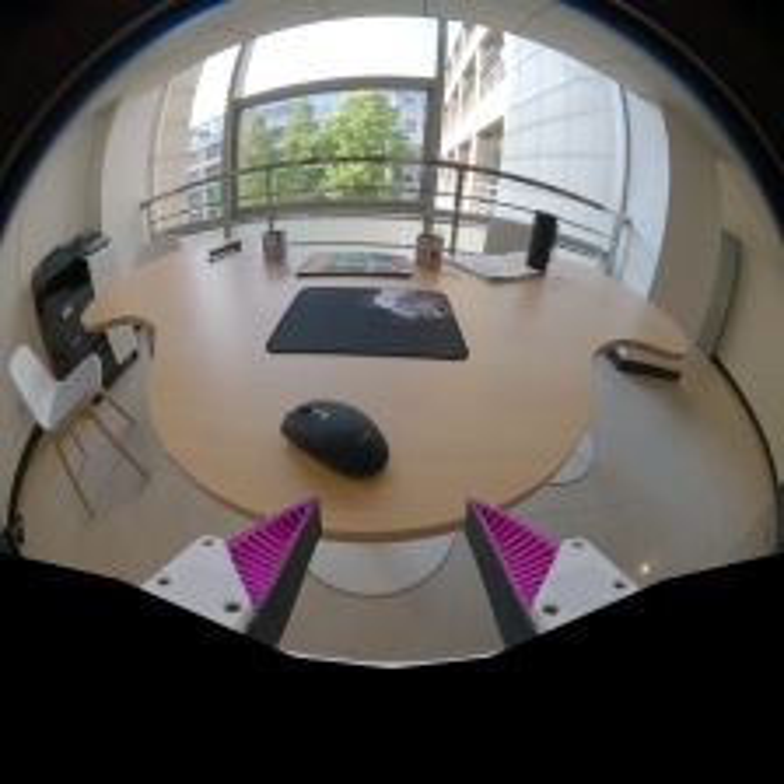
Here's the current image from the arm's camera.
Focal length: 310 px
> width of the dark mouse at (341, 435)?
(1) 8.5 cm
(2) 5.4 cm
(2)
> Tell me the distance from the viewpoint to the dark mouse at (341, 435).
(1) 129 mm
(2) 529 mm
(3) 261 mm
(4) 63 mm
(3)
